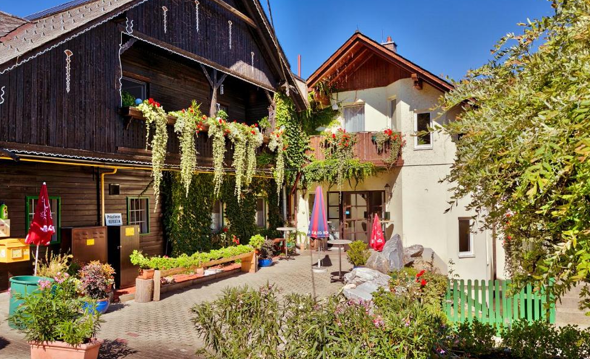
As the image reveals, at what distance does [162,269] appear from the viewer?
457 inches

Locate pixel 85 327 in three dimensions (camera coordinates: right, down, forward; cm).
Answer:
(-308, 219, 640)

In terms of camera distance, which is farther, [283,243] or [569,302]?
[283,243]

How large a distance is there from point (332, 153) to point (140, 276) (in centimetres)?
1065

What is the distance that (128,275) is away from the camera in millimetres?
12241

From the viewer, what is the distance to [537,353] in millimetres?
6070

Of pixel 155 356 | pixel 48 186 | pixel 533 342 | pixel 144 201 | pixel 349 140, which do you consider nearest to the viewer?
pixel 533 342

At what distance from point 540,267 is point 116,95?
11456 millimetres

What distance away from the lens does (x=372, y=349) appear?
4.79 meters

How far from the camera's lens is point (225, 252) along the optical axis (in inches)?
552

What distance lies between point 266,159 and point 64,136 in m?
8.76

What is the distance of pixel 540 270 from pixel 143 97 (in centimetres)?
1345

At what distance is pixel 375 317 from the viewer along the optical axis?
5.16 metres

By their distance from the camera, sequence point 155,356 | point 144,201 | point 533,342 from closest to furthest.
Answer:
point 533,342
point 155,356
point 144,201

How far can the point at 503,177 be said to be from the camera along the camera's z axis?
3.89m

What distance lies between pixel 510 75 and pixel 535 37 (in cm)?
50

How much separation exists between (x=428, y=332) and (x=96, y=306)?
5.36 metres

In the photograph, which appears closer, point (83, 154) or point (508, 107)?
point (508, 107)

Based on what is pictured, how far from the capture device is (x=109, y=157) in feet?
38.1

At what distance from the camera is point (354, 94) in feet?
68.3

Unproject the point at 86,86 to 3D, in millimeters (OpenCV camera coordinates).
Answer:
(-5288, -2365, 11018)

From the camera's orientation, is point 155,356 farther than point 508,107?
Yes

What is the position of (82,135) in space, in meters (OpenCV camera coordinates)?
(-5.34, -1.11, 10.93)
